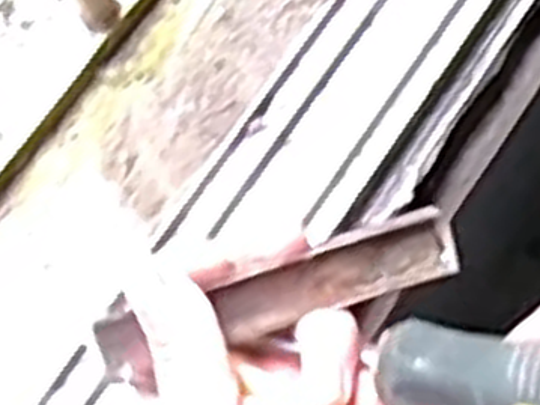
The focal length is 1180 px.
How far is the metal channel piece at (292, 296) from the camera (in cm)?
36.6
